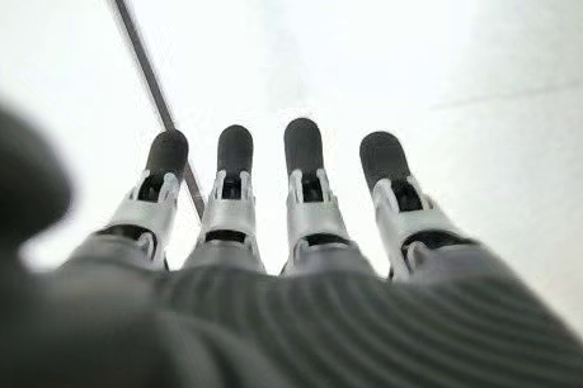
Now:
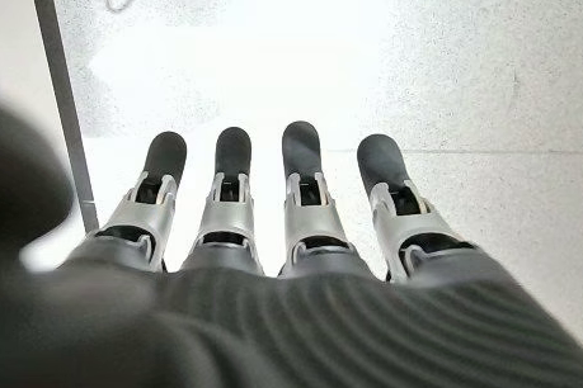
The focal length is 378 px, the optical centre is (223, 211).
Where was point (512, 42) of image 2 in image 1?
out of view
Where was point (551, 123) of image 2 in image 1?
out of view
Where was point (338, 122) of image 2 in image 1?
[420, 80]
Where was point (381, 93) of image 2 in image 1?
[465, 40]
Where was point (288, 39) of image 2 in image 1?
[353, 10]
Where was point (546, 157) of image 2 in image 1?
out of view
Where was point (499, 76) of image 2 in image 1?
out of view
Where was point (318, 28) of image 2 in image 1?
out of view
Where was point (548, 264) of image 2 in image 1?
out of view
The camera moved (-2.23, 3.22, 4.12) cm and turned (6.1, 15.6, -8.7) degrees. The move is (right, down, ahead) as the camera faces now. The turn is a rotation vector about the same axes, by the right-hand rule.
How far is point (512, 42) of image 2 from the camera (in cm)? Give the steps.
In image 1: out of view, so can't triangulate
Depth ~ 40.9 cm
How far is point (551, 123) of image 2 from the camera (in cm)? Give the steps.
In image 1: out of view, so can't triangulate
Depth ~ 44.5 cm
